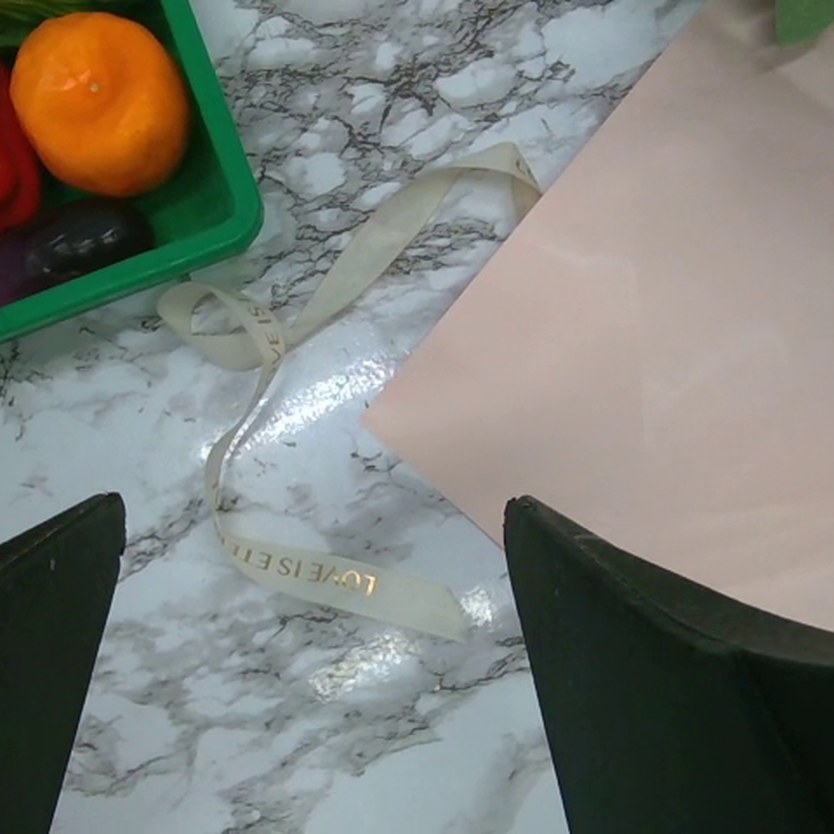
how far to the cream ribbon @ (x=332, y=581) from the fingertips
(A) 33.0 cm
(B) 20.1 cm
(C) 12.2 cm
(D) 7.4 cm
B
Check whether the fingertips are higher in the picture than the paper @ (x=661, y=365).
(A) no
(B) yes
A
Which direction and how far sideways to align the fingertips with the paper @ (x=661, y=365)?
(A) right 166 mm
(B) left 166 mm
A
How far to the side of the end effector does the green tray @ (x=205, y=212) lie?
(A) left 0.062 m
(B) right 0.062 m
A
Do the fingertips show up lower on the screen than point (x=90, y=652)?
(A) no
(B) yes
A
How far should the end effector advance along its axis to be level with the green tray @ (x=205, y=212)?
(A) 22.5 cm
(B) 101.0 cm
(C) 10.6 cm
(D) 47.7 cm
A
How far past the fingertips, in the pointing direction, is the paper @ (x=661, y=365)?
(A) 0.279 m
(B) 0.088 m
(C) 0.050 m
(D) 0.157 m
D
